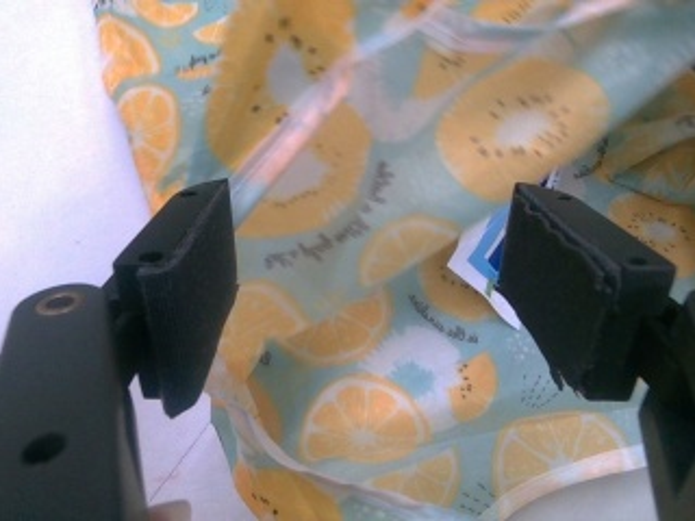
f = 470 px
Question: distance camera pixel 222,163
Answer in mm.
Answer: 155

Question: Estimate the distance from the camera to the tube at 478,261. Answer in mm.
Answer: 194

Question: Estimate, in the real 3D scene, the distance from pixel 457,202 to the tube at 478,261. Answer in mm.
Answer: 44

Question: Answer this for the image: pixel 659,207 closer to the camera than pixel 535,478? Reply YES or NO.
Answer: NO

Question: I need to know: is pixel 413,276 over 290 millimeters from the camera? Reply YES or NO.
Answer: NO

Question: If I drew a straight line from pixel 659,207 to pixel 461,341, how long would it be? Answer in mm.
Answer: 123

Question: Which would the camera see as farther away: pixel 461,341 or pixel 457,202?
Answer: pixel 461,341

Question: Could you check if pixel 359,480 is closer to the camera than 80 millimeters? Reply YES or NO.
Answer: NO

